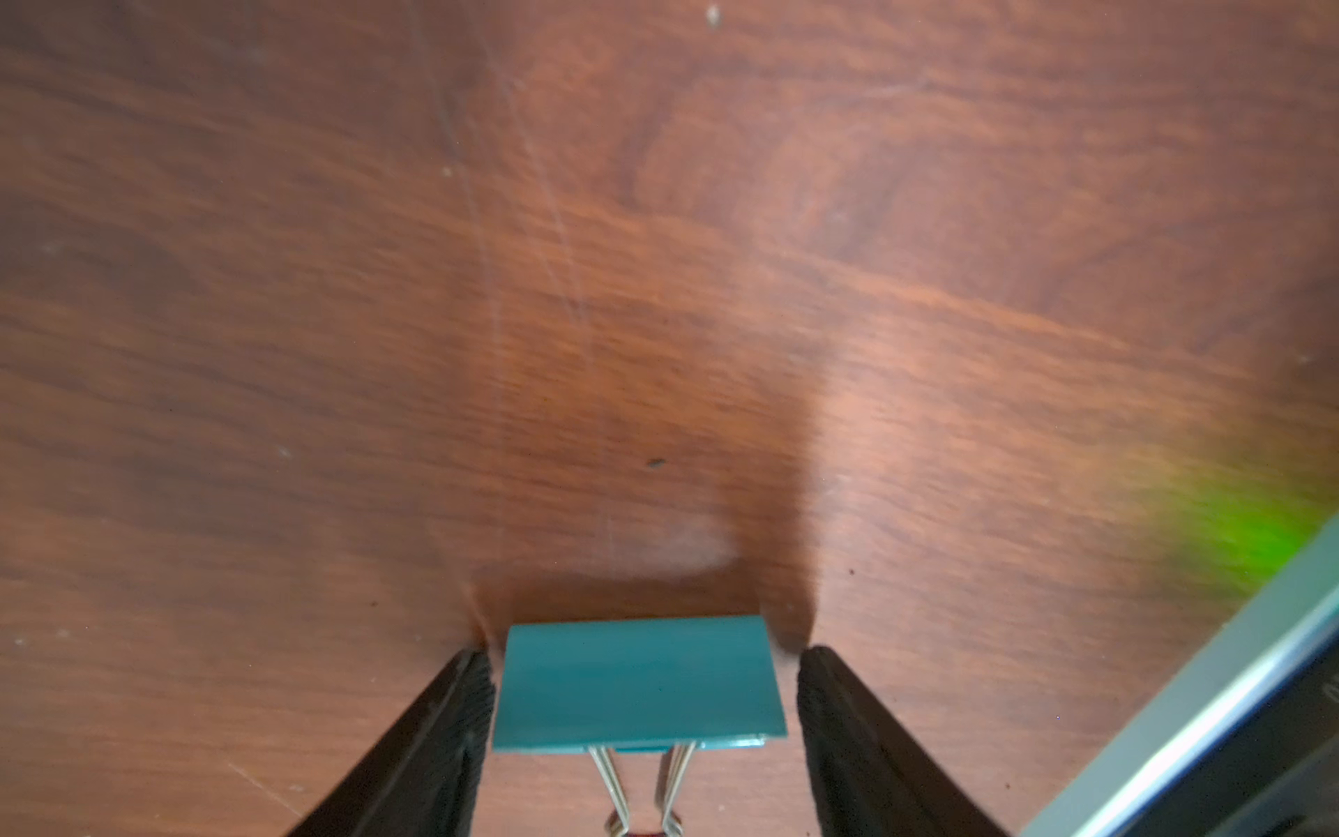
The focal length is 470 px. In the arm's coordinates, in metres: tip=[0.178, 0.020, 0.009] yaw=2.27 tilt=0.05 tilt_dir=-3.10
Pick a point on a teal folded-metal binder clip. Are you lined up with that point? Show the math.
Teal folded-metal binder clip: at (639, 684)
Spot straight below the gripper: (652, 679)
Gap right in the image ≈ -0.002 m
Gap up in the image ≈ 0.011 m
Image right, in the arm's axes = (cos(yaw), sin(yaw)) = (cos(2.27), sin(2.27)) = (-0.644, 0.765)
Image up, in the arm's axes = (-sin(yaw), cos(yaw)) = (-0.765, -0.644)
Move = gap right × image right + gap up × image up = -0.002 × (-0.644, 0.765) + 0.011 × (-0.765, -0.644) = (-0.007, -0.009) m
Goal = tip + move = (0.178, 0.020) + (-0.007, -0.009) = (0.171, 0.011) m
Length of the move = √((-0.007)² + (-0.009)²) = 0.011 m
Lined up (within 0.02 m)? 0.011 < 0.02, so yes
